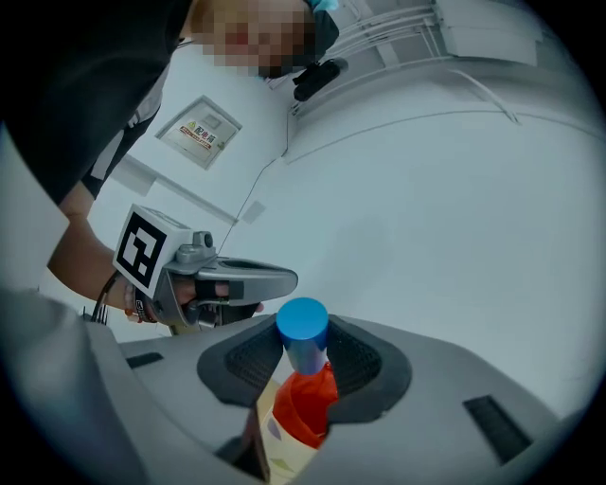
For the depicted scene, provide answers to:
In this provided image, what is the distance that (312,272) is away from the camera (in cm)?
58.0

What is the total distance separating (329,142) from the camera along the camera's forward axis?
0.93m

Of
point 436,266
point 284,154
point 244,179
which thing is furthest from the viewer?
point 284,154

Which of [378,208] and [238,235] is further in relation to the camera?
[238,235]

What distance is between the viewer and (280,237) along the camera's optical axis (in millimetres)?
809

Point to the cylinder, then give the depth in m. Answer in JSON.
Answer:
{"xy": [303, 332], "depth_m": 0.080}

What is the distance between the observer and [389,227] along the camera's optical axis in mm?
456

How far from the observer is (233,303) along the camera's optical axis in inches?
4.88

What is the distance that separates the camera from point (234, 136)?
3.243ft

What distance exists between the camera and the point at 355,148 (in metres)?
0.74

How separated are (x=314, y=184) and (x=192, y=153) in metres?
0.92

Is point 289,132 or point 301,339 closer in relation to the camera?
point 301,339

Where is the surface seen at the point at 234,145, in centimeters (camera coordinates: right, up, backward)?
(-58.2, 80.8, -99.3)

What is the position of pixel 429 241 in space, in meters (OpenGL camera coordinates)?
(0.381, 0.004, -0.356)

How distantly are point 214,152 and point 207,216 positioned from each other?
0.51 meters

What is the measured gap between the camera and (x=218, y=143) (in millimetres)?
918

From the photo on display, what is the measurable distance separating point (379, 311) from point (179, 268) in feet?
1.52

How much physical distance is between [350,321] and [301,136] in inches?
66.48

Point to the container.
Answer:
(306, 407)
